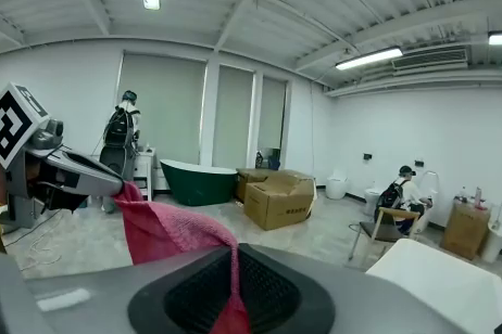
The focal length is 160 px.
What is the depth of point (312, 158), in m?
4.053
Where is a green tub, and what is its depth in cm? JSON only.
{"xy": [197, 179], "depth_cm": 241.2}
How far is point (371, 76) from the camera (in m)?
2.744
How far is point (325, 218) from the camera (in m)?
2.418
